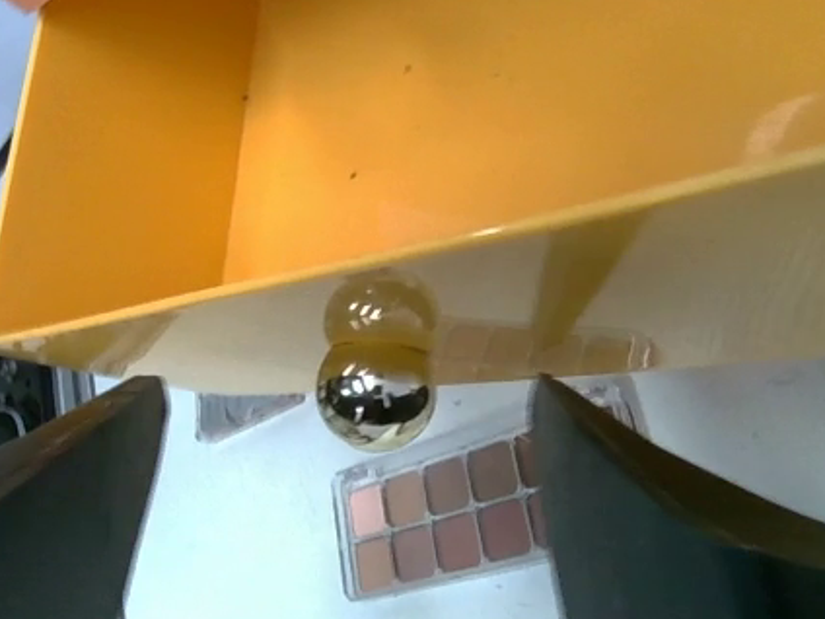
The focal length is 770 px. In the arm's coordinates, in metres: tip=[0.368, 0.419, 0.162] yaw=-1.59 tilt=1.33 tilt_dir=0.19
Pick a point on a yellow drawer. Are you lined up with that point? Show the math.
Yellow drawer: at (648, 92)
Going straight down, the gripper lands at: (347, 394)
Error right in the picture ≈ 0.055 m
Error up in the picture ≈ 0.066 m
Picture right, in the arm's axes = (cos(yaw), sin(yaw)) = (cos(-1.59), sin(-1.59)) = (-0.019, -1.000)
Picture up, in the arm's axes = (-sin(yaw), cos(yaw)) = (1.000, -0.019)
Move = error right × picture right + error up × picture up = 0.055 × (-0.019, -1.000) + 0.066 × (1.000, -0.019) = (0.065, -0.056) m
Target = tip + move = (0.368, 0.419) + (0.065, -0.056) = (0.433, 0.363) m
Length of the move = √(0.065² + (-0.056)²) = 0.086 m
Lined up (within 0.02 m)? 0.086 ≥ 0.02, so no
